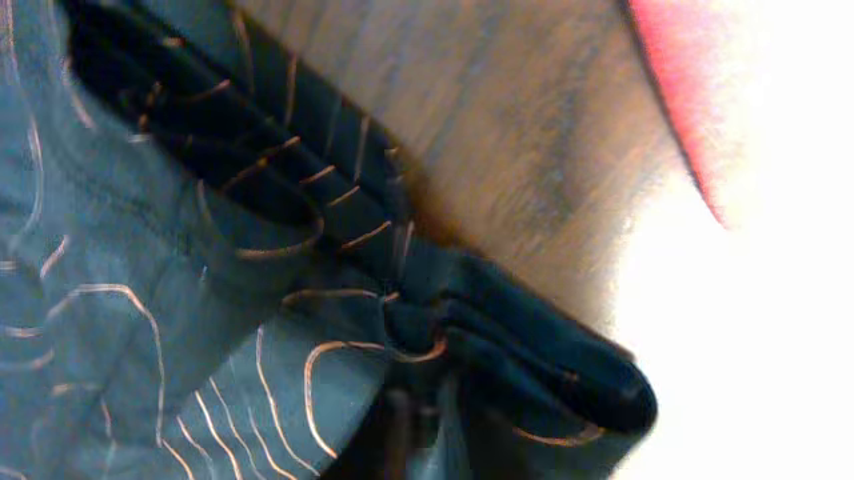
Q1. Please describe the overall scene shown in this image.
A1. A piece of dark, patterned cloth lies folded and rumpled across the left and lower parts of the view, on a surface with a brown wood grain. A reddish item is partly visible nearby, and strong light washes out the right side. The image is somewhat blurry.

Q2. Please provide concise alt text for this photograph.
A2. A crumpled dark blue fabric with thin, light orange lines lies on a brown wood-grain surface.

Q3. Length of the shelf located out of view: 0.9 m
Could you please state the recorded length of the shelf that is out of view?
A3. The recorded length of the shelf is 0.9 m.

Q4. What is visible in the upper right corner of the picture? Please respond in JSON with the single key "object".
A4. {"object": "a red or pink item with a curved edge, partly washed out by bright light"}

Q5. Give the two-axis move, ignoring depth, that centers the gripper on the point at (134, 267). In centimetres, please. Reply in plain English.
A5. Correction is 5.7 centimetres to the left and 3.0 centimetres up.

